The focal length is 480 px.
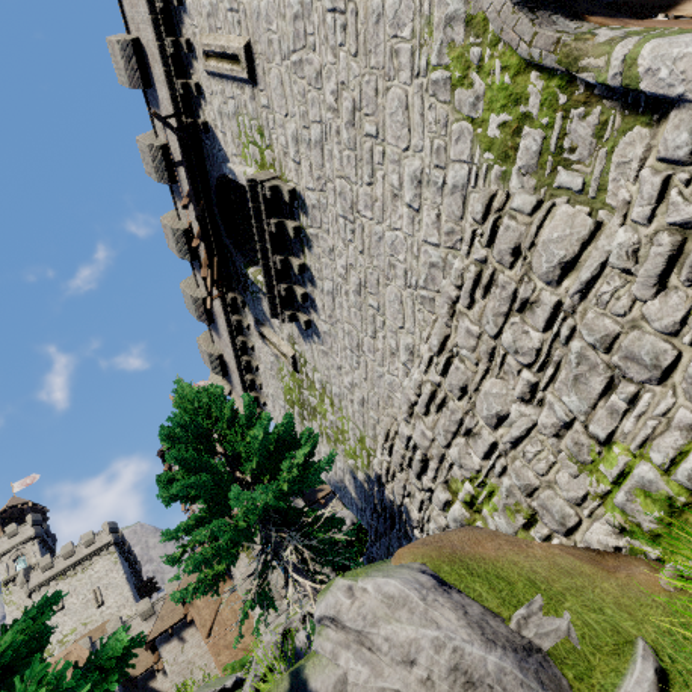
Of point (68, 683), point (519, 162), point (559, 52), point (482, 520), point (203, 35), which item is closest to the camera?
point (68, 683)

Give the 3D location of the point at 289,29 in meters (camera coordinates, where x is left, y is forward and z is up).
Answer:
(1.04, 8.47, 5.73)

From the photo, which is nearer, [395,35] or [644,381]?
[644,381]

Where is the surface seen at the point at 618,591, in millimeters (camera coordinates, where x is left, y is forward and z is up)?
(-2790, 5378, -2527)

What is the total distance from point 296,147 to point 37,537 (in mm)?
71841

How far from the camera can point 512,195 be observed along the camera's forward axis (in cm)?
644

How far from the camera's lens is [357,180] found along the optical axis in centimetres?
884

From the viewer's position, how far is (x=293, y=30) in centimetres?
840

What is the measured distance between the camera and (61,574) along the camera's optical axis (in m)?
55.3

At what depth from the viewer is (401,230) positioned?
334 inches

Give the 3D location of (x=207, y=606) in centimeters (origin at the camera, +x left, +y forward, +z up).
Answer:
(884, 3050, -1642)

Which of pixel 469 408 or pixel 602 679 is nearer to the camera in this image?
pixel 602 679

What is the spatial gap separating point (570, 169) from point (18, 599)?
7305 centimetres

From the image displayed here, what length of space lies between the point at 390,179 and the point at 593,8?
3.41m

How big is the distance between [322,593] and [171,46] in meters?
13.0

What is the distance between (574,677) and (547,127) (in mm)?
5658

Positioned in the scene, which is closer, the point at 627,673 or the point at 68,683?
the point at 68,683

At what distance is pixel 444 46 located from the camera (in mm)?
6222

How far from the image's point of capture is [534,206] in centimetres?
614

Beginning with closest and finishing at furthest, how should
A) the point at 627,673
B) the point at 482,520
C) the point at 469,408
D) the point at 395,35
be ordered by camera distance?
the point at 627,673
the point at 395,35
the point at 469,408
the point at 482,520

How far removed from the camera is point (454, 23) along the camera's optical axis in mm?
5988

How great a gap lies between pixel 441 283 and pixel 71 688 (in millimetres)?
7229

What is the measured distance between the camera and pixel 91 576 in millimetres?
55293
